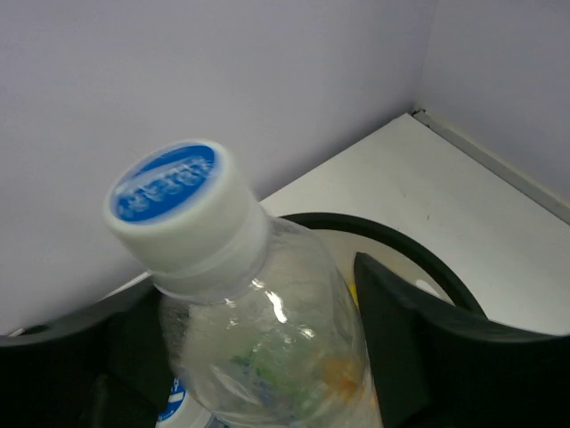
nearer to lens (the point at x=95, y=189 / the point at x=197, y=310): The point at x=197, y=310
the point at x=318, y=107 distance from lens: 53 centimeters
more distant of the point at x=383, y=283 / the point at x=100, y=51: The point at x=100, y=51
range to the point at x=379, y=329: 11 centimeters
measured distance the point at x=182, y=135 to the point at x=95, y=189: 12 centimeters
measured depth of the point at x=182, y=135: 42 centimeters
